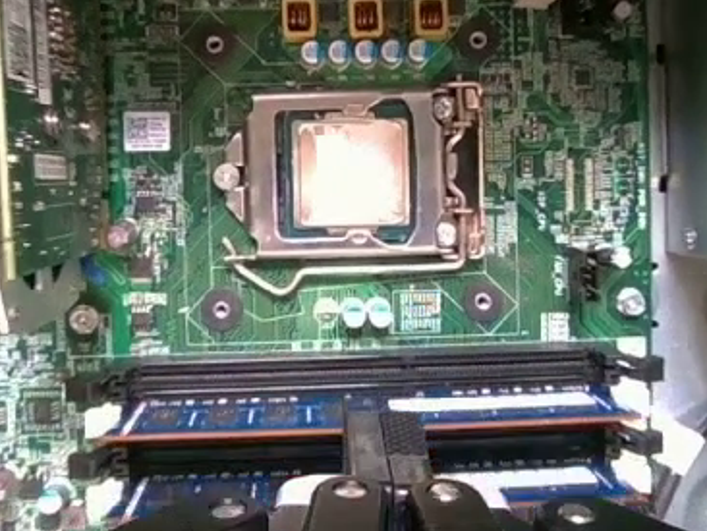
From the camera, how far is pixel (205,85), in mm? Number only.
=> 211
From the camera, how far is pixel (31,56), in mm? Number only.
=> 153
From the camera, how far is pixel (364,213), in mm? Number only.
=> 214
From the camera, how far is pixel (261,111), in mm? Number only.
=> 209
